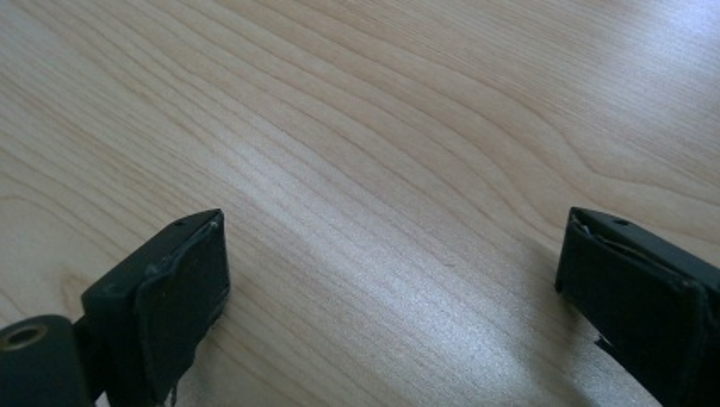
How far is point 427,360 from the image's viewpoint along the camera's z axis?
9.2cm

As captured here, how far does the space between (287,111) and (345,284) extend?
6.6 centimetres

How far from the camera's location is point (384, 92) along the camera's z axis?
134 mm

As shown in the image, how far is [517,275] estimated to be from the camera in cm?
10.1

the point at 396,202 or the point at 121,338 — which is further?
the point at 396,202

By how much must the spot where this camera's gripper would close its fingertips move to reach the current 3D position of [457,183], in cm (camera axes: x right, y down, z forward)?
(2.2, -1.3, 0.3)

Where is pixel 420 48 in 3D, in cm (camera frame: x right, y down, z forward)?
(2.4, -6.1, 14.4)

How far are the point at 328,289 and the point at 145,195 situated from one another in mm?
67

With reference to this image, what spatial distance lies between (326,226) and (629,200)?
9.1 cm

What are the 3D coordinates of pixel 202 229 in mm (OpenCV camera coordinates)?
(-32, 6, 76)

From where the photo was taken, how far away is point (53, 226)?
0.113 meters

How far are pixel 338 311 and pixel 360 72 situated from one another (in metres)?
0.088

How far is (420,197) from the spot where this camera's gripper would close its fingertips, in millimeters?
13

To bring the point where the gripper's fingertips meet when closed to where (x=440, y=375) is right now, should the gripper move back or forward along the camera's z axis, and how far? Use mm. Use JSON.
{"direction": "back", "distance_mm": 22}

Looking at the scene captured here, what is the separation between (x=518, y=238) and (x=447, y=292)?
2.7 cm

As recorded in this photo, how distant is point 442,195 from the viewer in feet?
0.372

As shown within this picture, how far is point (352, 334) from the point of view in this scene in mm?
95

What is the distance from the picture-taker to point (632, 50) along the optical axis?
14.0cm

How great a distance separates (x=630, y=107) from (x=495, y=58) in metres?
0.050

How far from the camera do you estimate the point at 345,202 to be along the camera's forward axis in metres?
0.113

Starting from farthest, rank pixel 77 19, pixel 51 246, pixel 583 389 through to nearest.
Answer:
pixel 77 19 → pixel 51 246 → pixel 583 389

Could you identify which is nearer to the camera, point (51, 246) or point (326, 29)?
point (51, 246)

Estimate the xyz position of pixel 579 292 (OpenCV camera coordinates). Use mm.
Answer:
(47, 19, 78)

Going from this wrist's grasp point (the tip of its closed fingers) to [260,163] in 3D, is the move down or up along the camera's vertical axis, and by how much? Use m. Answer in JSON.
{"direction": "up", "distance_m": 0.020}

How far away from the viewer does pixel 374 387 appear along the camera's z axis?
90 millimetres

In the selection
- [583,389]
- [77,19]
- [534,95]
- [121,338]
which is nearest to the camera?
[121,338]

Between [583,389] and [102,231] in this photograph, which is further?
[102,231]
